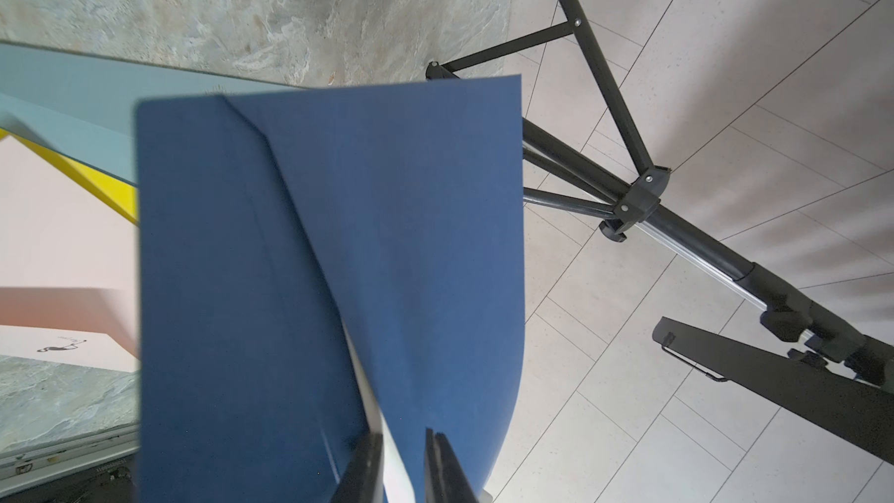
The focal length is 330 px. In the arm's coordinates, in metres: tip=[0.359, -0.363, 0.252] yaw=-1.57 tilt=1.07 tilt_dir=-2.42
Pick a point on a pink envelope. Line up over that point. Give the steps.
Pink envelope: at (39, 246)
Spot straight below the gripper: (376, 414)
Gap right in the image ≈ -0.070 m
Gap up in the image ≈ -0.075 m (measured parallel to the ground, though from here the point appears above the landing spot)
Image right, in the arm's axes = (cos(yaw), sin(yaw)) = (cos(-1.57), sin(-1.57)) = (0.001, -1.000)
Image up, in the arm's axes = (-sin(yaw), cos(yaw)) = (1.000, 0.001)
Move = gap right × image right + gap up × image up = -0.070 × (0.001, -1.000) + (-0.075) × (1.000, 0.001) = (-0.075, 0.070) m
New position = tip + move = (0.359, -0.363) + (-0.075, 0.070) = (0.284, -0.293) m
Distance to move = √((-0.075)² + 0.070²) = 0.103 m
Lined up to begin with (within 0.02 m)? 0.103 ≥ 0.02, so no
